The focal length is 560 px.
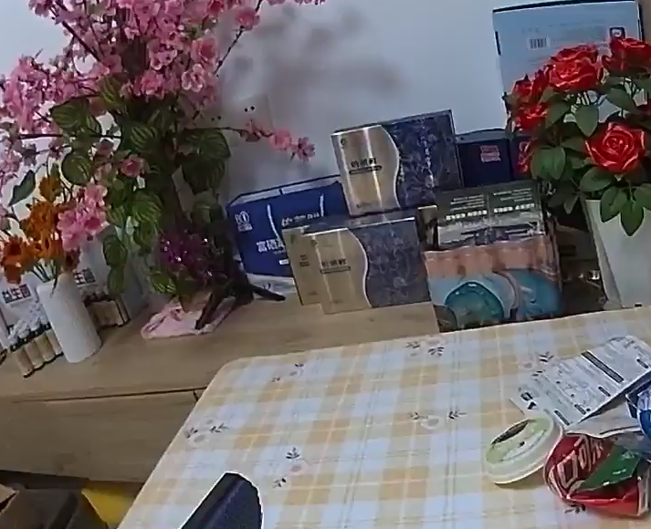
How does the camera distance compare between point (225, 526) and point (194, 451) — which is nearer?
point (225, 526)

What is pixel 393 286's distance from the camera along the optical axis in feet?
3.35

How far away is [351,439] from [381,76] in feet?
2.45

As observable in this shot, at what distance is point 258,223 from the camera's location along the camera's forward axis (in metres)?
1.18

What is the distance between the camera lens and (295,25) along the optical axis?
1.11m

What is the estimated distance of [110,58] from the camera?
0.98m

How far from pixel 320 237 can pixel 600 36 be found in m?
0.63

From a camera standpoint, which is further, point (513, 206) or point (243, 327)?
point (243, 327)

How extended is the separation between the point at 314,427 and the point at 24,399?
34.29 inches

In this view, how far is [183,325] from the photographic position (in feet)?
3.93

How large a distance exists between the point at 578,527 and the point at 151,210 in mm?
1006

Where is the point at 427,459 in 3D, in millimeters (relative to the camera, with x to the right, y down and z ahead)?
(103, 207, 566)

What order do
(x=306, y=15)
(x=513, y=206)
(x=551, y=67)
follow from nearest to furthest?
(x=551, y=67) < (x=513, y=206) < (x=306, y=15)

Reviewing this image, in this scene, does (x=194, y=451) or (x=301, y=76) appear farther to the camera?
(x=301, y=76)

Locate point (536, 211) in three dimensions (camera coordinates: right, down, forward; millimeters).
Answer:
(345, -92, 883)

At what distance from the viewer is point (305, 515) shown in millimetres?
537

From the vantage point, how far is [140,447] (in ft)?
3.56

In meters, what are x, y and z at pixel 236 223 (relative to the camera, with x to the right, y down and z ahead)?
(-0.194, -0.087, 1.200)

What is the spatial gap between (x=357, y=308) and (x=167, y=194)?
0.48 meters

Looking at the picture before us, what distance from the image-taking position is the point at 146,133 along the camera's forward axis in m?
1.04

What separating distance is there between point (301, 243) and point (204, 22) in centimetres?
45.3

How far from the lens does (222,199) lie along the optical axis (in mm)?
1296

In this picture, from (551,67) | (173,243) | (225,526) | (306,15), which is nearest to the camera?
(225,526)
